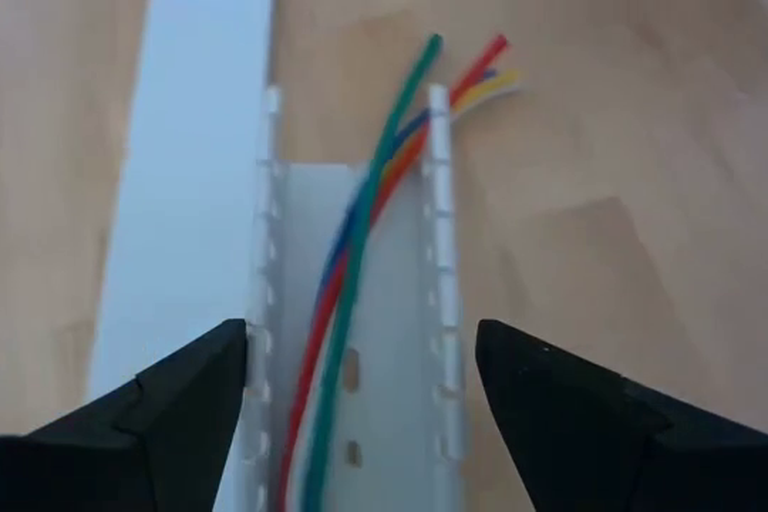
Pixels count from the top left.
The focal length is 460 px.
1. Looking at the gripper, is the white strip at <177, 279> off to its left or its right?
Left.
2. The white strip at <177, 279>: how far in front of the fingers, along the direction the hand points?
53 millimeters.
